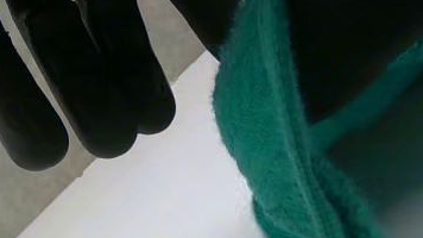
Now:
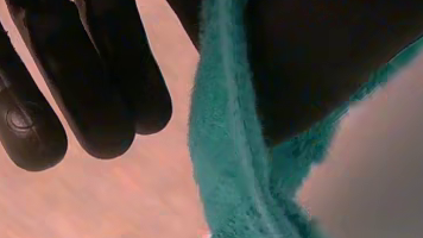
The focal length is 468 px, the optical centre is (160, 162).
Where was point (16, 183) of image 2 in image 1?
out of view
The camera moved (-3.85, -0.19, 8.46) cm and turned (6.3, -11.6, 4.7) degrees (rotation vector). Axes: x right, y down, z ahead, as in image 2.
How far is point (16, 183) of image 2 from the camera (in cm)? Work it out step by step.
Match in image 1: out of view, so can't triangulate
Depth by eye ≈ 62.0 cm
